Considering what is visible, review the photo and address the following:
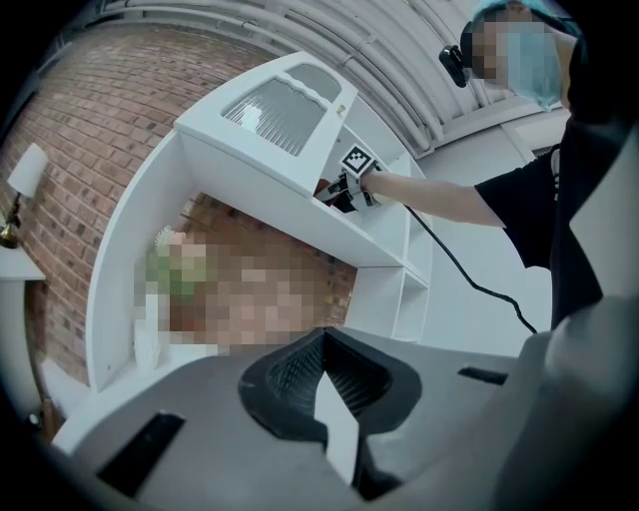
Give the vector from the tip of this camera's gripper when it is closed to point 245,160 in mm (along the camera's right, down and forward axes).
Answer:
(-147, -223, 121)

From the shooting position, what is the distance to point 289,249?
603 mm

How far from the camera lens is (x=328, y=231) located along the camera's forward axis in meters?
0.417

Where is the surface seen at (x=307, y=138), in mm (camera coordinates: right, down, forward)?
(-34, -267, 298)

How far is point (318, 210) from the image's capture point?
0.329 meters

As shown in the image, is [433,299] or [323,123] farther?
[433,299]

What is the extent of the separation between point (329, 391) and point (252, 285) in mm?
471

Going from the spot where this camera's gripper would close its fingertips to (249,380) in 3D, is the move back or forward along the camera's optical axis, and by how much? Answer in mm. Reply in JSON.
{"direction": "back", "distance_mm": 65}

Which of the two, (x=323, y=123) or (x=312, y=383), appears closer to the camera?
(x=312, y=383)

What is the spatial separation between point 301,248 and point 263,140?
440 mm

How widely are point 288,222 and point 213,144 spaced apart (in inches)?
10.89

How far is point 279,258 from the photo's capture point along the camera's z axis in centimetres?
57.7

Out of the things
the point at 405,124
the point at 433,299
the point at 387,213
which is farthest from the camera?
the point at 405,124

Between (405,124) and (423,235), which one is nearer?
(423,235)

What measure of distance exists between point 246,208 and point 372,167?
376mm

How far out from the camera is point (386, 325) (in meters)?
0.466

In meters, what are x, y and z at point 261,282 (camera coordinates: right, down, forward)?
(-0.224, 0.109, 0.530)

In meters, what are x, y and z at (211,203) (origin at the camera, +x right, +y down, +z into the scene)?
(-0.392, -0.180, 0.451)

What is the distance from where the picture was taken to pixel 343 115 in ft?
1.218

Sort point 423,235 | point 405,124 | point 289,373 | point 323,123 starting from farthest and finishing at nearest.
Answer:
point 405,124
point 423,235
point 323,123
point 289,373

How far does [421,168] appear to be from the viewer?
126.5 centimetres

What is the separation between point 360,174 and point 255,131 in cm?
24.4

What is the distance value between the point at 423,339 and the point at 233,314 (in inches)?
41.71

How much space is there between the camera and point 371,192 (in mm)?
353

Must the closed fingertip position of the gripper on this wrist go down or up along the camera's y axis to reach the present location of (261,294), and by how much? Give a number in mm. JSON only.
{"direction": "down", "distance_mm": 100}

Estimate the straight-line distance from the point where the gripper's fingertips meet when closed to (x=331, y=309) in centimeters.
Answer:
62.1

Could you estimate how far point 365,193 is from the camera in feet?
1.183
